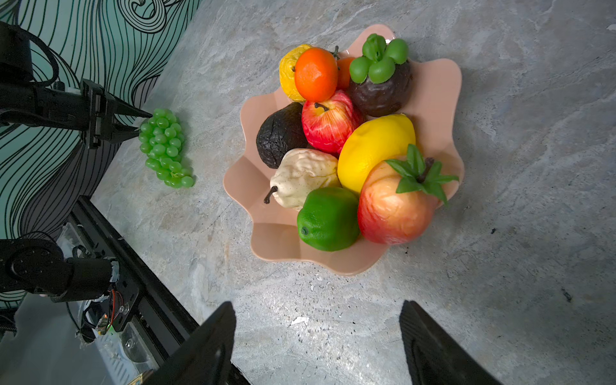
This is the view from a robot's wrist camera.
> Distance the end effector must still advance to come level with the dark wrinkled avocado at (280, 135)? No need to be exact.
approx. 17 centimetres
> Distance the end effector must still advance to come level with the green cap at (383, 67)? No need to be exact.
approx. 14 centimetres
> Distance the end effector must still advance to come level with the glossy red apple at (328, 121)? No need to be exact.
approx. 16 centimetres
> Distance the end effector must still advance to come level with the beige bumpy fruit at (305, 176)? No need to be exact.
approx. 12 centimetres
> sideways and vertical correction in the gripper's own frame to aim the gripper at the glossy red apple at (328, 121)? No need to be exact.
right by 1 centimetre / up by 5 centimetres
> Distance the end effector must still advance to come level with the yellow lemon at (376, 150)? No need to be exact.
approx. 11 centimetres
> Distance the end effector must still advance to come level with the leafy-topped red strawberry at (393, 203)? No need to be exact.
approx. 5 centimetres
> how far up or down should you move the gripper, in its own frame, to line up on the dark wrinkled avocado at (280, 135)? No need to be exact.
up by 3 centimetres
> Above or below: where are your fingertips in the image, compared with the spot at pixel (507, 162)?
below
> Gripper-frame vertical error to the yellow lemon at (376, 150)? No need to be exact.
up by 3 centimetres
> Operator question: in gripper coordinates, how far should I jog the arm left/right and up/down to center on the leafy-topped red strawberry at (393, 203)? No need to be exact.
right by 5 centimetres / up by 2 centimetres
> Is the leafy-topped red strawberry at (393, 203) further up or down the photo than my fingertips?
up
